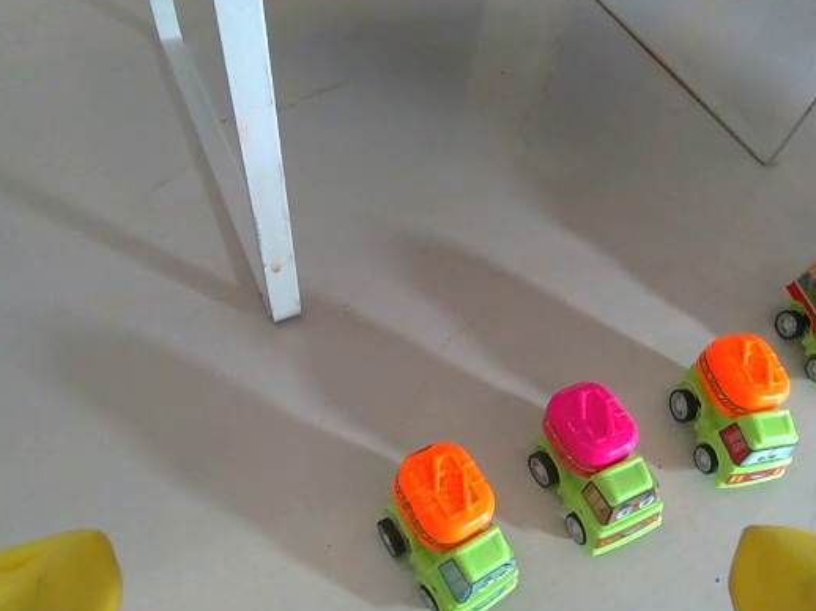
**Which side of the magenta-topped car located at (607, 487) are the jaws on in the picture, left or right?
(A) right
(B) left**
(B)

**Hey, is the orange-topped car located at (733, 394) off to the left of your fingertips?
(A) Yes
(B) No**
(B)

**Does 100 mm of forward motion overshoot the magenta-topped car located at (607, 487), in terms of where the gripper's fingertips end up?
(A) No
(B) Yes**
(B)

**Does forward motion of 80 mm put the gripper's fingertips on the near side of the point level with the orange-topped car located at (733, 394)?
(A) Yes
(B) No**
(A)

